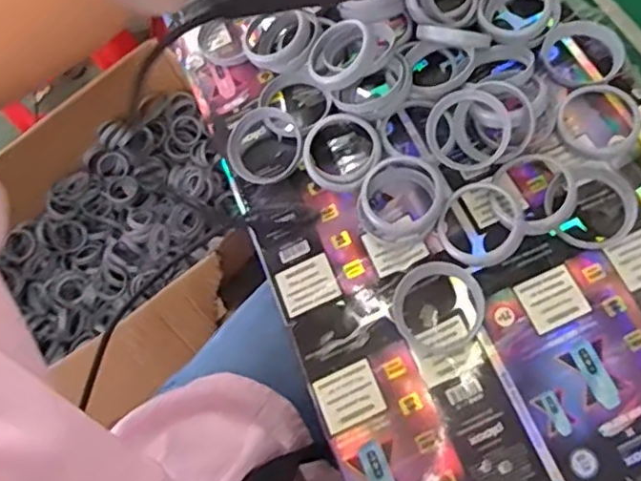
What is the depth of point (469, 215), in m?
0.415
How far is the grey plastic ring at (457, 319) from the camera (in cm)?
41.1
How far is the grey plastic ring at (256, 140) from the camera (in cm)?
48.9
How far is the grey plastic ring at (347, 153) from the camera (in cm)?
46.2
